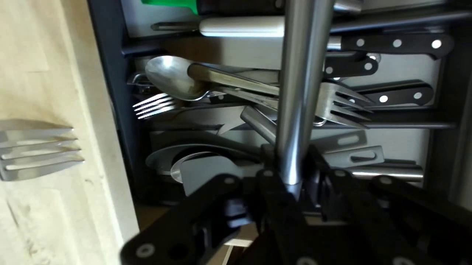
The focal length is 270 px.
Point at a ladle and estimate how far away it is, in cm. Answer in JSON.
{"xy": [302, 92], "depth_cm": 12.8}
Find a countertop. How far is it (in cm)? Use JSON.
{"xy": [40, 88], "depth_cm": 20.9}
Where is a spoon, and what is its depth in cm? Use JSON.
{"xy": [171, 77], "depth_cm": 33.7}
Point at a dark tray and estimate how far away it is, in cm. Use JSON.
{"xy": [113, 55], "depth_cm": 35.1}
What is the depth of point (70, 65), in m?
0.19
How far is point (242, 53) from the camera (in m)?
0.32
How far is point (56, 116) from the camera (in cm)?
21.3
